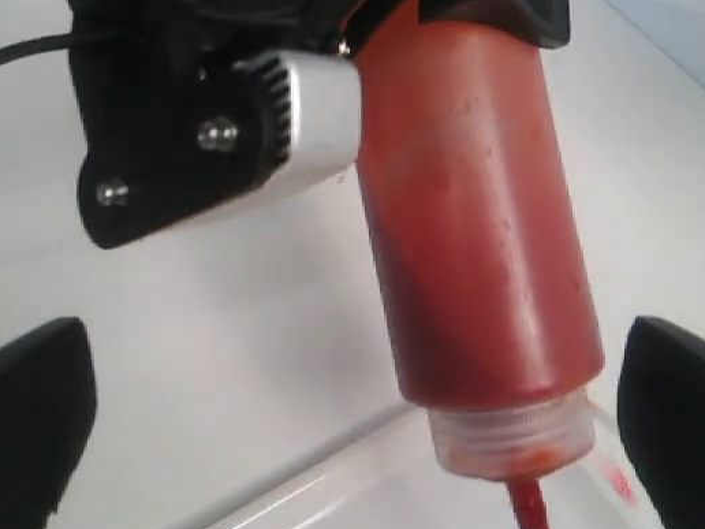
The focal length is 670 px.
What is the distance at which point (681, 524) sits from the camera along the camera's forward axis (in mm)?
107

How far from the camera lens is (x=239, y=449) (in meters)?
0.321

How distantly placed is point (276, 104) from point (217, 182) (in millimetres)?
19

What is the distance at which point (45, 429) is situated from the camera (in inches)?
4.21

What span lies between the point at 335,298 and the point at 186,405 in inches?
3.85

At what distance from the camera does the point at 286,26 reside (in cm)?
14.1

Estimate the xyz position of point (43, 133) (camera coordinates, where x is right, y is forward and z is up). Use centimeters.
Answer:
(-19.2, 41.3, 8.1)

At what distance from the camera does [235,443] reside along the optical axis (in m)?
0.323

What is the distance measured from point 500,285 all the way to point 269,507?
197mm

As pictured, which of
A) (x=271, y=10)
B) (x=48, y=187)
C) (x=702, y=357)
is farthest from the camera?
(x=48, y=187)

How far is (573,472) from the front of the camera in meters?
0.342

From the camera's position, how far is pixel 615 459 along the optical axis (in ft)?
1.140

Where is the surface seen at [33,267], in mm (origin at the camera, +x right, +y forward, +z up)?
(-169, 358, -1)

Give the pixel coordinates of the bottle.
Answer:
[476, 213]

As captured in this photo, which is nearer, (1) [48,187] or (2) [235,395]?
(2) [235,395]

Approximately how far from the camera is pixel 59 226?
1.232 feet

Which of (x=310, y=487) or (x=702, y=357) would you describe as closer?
(x=702, y=357)

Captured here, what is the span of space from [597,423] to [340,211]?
186 millimetres
